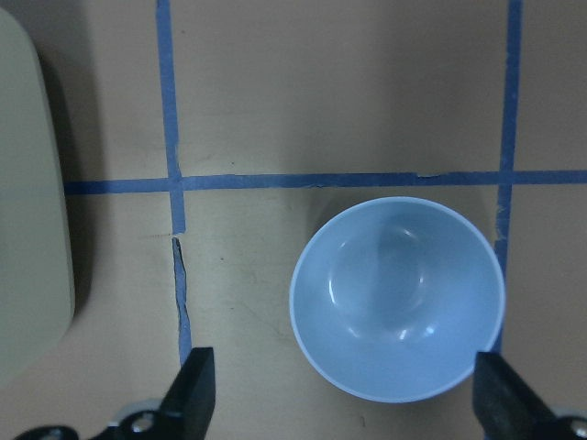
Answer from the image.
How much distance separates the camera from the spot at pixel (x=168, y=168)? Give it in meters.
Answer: Approximately 0.314 meters.
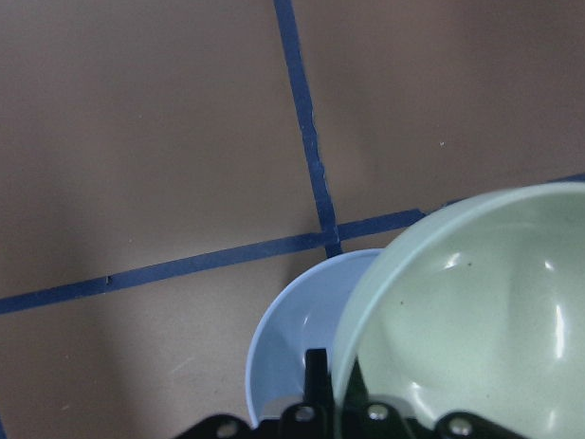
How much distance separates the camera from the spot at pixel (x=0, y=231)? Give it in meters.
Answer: Approximately 0.273 meters.
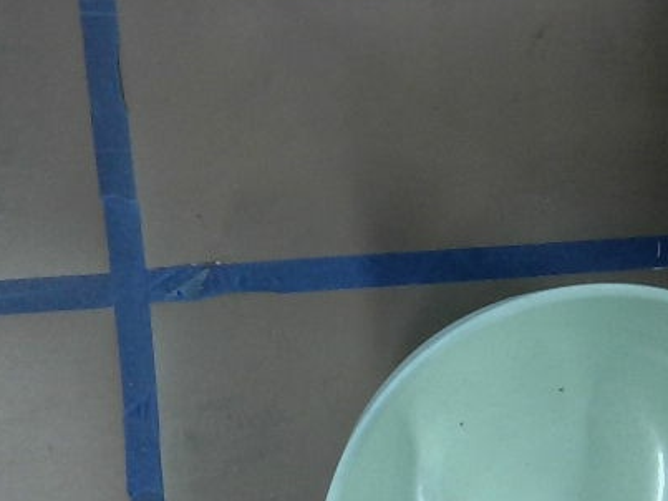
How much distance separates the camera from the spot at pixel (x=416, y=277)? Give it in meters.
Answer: Approximately 0.229 meters.
